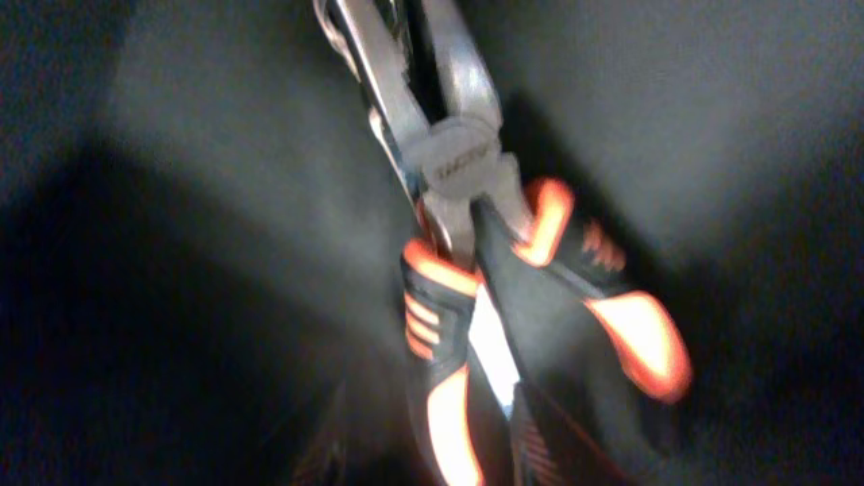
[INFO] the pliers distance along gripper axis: 14 mm
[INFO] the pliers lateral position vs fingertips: right 8 mm
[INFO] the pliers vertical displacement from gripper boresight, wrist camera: up 27 mm
